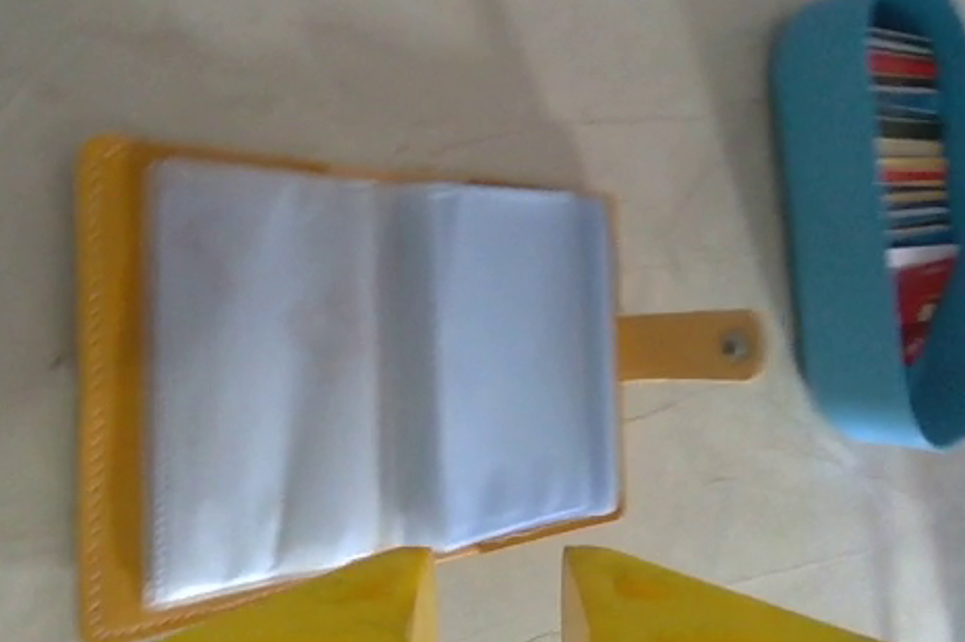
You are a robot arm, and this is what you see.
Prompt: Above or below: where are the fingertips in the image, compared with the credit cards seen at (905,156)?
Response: In the image, the fingertips are below the credit cards seen at (905,156).

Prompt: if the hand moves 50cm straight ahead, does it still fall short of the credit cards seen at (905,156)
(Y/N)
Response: N

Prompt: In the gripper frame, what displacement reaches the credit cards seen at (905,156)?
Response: The gripper should go 17.6cm right, 3.0cm down and 26.4cm forward.

